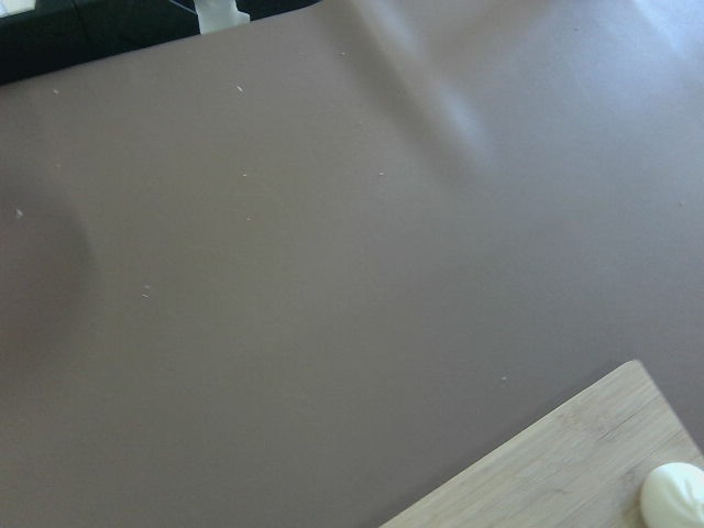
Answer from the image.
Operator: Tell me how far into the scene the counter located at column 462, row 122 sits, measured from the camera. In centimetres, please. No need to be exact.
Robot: 53 centimetres
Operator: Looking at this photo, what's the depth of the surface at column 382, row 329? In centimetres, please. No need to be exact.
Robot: 43 centimetres
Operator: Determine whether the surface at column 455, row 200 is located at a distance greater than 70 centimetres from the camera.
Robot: nope
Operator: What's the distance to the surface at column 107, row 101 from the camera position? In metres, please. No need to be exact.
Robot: 0.50 metres
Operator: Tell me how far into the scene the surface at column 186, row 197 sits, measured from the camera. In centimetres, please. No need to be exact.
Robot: 47 centimetres
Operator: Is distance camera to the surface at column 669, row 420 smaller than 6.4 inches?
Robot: nope
